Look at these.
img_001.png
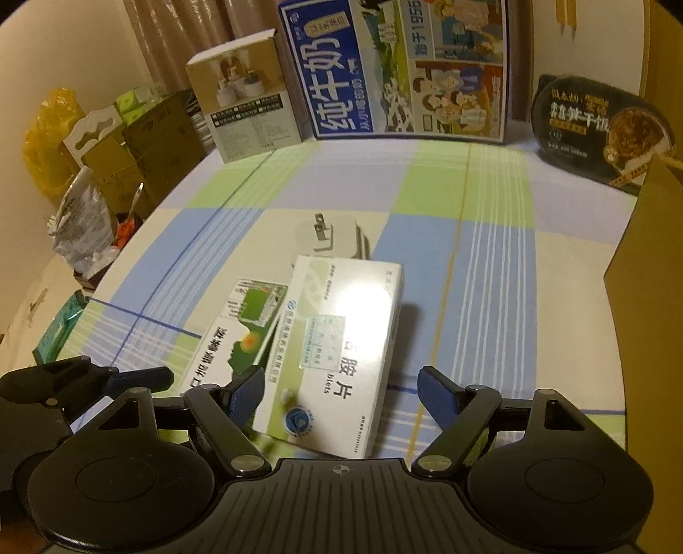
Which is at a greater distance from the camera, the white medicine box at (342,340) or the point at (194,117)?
the point at (194,117)
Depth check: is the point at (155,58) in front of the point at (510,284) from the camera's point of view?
no
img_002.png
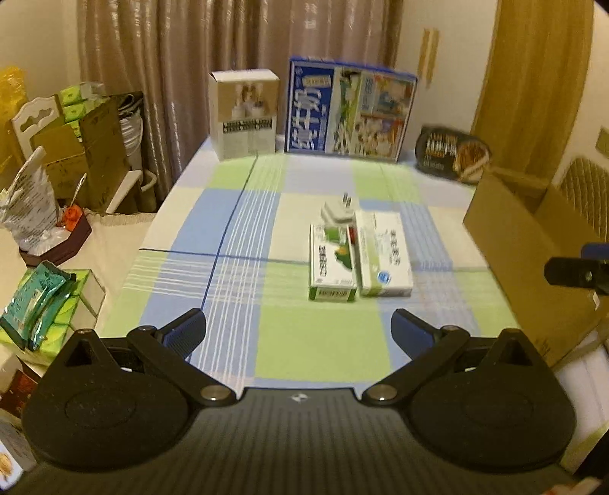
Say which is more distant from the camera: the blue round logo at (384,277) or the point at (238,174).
the point at (238,174)
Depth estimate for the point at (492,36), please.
49 centimetres
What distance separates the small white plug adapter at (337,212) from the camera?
44 centimetres
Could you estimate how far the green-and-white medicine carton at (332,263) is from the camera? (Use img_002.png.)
35 centimetres
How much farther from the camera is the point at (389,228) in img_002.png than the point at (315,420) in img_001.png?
22 centimetres
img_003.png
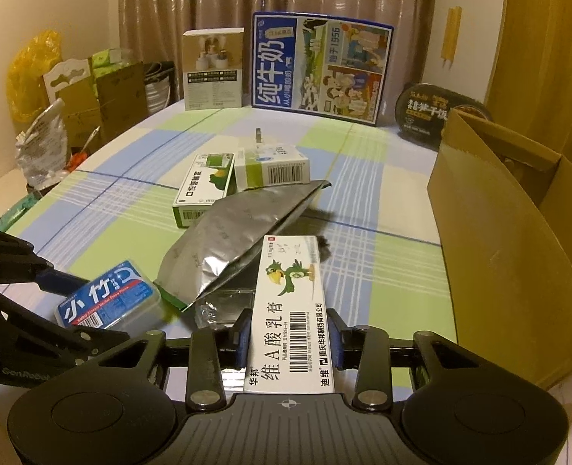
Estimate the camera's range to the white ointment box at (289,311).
13 centimetres
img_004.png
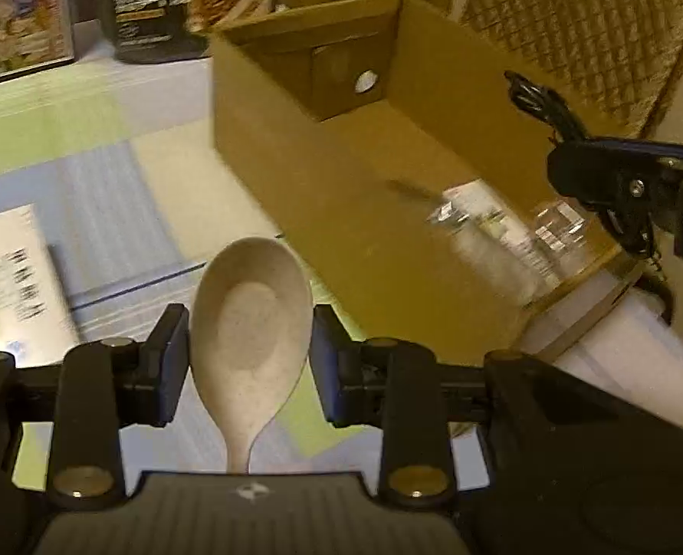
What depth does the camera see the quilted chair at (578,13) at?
79 centimetres
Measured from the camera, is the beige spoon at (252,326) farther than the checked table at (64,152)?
no
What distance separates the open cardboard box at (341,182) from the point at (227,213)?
15 centimetres
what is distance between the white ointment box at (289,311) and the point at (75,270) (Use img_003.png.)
24 centimetres
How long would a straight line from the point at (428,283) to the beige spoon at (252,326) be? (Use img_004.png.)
17 centimetres
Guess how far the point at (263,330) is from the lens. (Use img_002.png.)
31 centimetres
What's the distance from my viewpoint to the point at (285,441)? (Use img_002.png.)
5 centimetres
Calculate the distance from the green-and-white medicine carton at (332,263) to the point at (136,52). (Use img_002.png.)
154 centimetres
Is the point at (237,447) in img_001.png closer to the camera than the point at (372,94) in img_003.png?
yes
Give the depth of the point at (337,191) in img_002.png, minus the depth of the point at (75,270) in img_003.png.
30 centimetres
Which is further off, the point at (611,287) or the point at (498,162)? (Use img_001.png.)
the point at (498,162)
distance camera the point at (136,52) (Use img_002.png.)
107 centimetres
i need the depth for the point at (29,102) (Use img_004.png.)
52 centimetres
